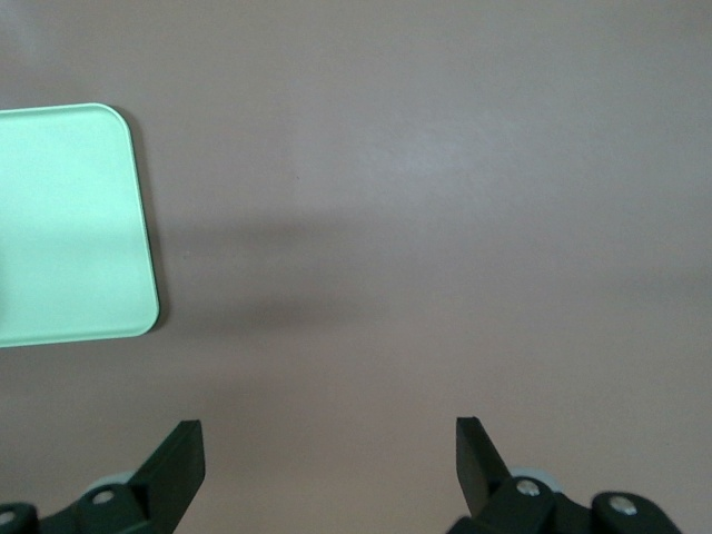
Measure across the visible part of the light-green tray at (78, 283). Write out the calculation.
Physical span ~ 27.0 cm
Edge pixels: (60, 106), (80, 340)
Apparent span = sqrt((80 - 60)**2 + (340 - 106)**2) = 235 px
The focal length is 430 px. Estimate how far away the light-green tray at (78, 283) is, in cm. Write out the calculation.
Distance from the camera = focal length * physical span / apparent span = 430 * 27.0 / 235 = 49.4 cm
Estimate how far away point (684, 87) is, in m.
0.471
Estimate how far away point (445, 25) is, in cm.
46.1
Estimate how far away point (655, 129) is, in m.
0.479
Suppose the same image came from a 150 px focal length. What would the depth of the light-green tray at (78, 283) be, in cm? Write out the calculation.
Distance from the camera = focal length * physical span / apparent span = 150 * 27.0 / 235 = 17.2 cm
